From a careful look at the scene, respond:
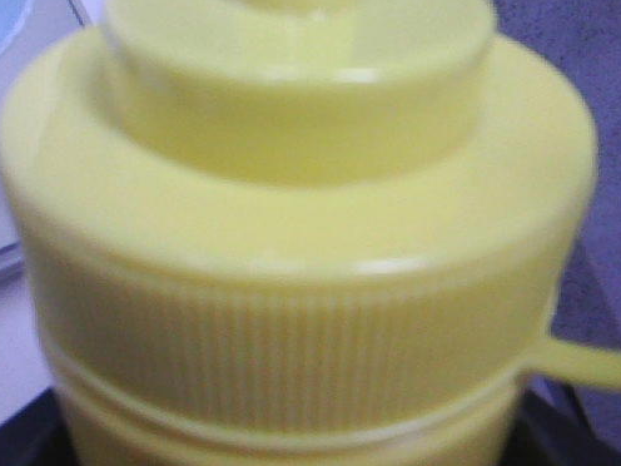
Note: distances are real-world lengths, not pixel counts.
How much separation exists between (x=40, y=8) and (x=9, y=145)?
19.2 cm

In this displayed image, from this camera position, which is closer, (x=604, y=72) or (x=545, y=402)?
(x=545, y=402)

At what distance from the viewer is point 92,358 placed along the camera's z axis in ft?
0.194

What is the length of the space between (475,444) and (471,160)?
3.1cm

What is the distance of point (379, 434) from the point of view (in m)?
0.061

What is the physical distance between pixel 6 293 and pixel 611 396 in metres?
0.299

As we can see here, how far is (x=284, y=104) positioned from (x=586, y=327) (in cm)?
31.8

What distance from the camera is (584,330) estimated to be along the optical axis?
33.0 cm

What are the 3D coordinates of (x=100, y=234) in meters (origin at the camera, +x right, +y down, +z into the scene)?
(-0.017, 0.000, 0.051)

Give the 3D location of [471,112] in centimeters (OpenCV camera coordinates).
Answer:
(1.7, -1.3, 6.5)

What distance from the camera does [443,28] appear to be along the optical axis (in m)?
0.061

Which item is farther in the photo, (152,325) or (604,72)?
(604,72)

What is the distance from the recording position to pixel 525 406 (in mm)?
75

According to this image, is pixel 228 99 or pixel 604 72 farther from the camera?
pixel 604 72

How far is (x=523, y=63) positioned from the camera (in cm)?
8.3

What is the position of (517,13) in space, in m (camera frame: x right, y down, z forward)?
(0.106, -0.113, 0.323)

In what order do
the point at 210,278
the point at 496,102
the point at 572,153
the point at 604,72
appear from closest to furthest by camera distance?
1. the point at 210,278
2. the point at 496,102
3. the point at 572,153
4. the point at 604,72

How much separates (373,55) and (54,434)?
0.053 m

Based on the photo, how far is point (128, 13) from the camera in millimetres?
59

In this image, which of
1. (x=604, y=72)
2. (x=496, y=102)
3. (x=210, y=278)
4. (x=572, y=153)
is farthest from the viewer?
(x=604, y=72)

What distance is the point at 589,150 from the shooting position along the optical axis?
4.72 inches

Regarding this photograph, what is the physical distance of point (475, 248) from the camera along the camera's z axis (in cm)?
5.6
